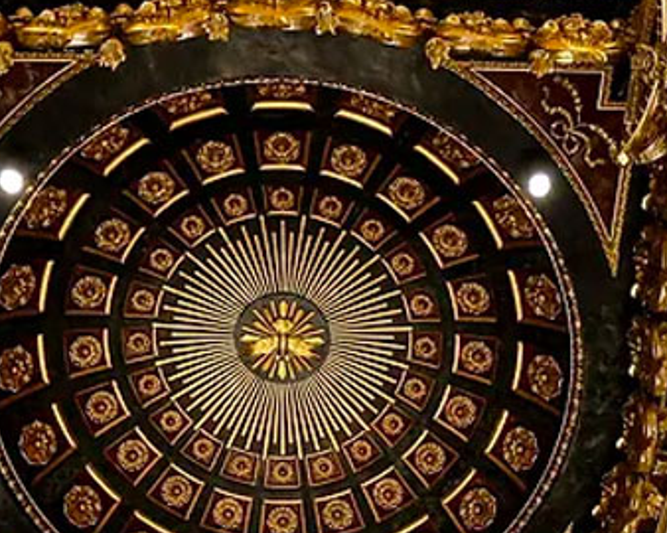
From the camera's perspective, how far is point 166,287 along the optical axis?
23.1 ft

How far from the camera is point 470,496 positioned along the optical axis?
7.36m

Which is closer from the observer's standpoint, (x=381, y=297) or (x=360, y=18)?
(x=360, y=18)

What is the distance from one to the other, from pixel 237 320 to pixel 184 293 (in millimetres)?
409

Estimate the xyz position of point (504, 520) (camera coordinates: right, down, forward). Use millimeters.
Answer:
(1135, 1687, 7225)

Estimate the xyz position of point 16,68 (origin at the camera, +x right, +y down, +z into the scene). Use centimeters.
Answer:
(-169, -105, 593)

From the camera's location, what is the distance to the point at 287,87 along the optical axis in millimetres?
6447

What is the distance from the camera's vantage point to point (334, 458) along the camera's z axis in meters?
7.52

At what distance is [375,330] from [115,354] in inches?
67.4

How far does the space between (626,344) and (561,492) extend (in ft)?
3.68

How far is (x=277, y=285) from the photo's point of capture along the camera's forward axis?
7194 millimetres

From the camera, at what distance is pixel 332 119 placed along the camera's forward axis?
663cm

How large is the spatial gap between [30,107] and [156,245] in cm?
129

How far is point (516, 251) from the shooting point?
6.80 metres

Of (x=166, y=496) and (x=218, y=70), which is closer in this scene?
(x=218, y=70)

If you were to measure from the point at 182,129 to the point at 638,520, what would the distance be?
11.9 ft

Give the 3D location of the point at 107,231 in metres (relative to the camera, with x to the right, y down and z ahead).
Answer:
(-1.40, -0.21, 6.80)

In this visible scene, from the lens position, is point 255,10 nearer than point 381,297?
Yes

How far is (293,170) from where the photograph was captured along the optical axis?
6.87 m

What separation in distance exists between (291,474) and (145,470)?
3.30 feet

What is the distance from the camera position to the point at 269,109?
661cm
